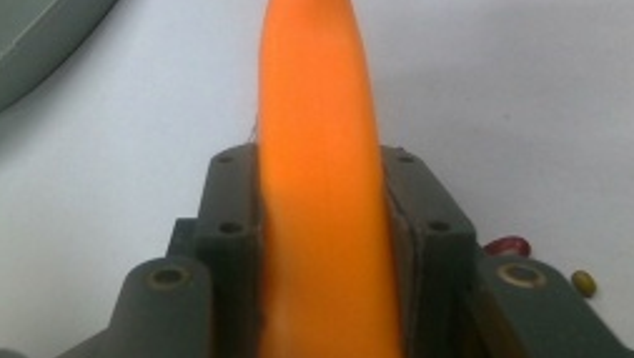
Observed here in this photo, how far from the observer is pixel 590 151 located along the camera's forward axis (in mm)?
133

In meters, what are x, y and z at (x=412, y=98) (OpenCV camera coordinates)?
(0.027, -0.023, 0.160)

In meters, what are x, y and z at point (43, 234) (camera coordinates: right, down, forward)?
(-0.108, 0.022, 0.206)

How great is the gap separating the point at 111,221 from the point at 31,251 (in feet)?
0.137

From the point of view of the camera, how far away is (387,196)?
90 mm

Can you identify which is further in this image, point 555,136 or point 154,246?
point 154,246

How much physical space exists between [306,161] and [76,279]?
0.138 metres

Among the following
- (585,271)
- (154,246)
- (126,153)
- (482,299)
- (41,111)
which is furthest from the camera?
(41,111)

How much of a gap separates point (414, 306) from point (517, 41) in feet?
0.332

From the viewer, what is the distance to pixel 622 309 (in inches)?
4.67

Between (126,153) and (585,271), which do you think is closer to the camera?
(585,271)

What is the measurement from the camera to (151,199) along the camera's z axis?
0.188 meters

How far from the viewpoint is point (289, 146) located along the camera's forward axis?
0.087m

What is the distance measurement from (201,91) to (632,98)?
0.135 meters

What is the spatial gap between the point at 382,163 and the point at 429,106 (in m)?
0.063

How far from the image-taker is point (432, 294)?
0.078 meters

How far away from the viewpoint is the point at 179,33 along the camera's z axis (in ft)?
0.722

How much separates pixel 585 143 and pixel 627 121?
0.033ft

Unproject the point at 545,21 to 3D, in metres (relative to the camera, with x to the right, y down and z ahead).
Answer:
(0.061, -0.043, 0.152)

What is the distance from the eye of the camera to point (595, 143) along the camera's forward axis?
5.27 inches

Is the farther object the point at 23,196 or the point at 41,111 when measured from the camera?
the point at 41,111

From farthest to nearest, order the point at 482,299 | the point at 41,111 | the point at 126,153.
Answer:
1. the point at 41,111
2. the point at 126,153
3. the point at 482,299

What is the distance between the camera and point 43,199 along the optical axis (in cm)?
21.5
